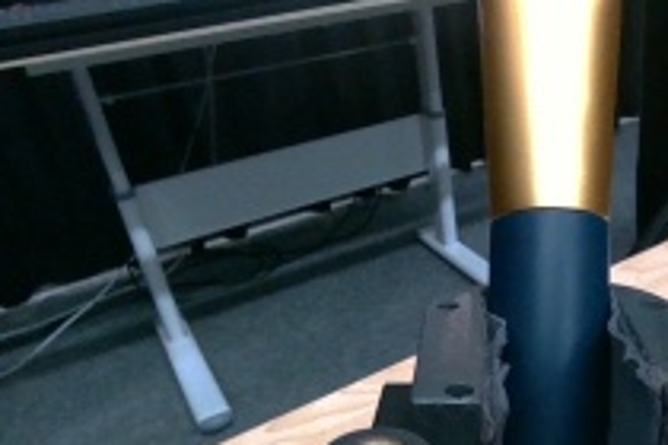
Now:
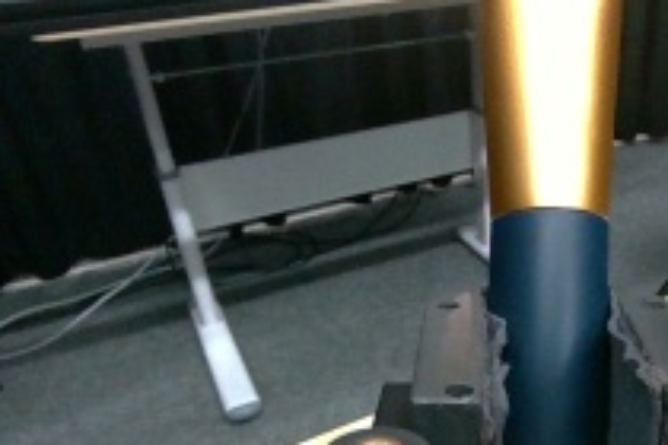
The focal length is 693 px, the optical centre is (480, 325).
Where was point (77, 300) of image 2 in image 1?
[41, 326]
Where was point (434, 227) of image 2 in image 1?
[394, 230]
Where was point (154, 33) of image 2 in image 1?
[101, 56]
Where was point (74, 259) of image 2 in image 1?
[36, 284]
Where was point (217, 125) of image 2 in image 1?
[171, 143]
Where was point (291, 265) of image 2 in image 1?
[255, 277]
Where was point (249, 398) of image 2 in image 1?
[221, 409]
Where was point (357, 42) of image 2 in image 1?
[305, 54]
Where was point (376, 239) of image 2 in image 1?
[338, 246]
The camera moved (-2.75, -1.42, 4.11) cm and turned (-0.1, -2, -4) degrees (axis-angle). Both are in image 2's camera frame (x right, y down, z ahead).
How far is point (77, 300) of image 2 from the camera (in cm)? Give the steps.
Same point in image 1: (41, 326)
Lens distortion: small
With the camera's turn undone = (41, 326) rotated by (0.1, 2, 4) degrees = (75, 296)
Parallax in y = 296 - 300 = -4 px, too small to triangulate
Depth by eye ≈ 178.9 cm
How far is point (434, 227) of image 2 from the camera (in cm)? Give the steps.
Same point in image 1: (394, 230)
Lens distortion: small
With the camera's turn undone = (394, 230) rotated by (0.1, 2, 4) degrees = (425, 224)
Parallax in x = 425 - 434 = -9 px, too small to triangulate
Depth by eye ≈ 207.5 cm
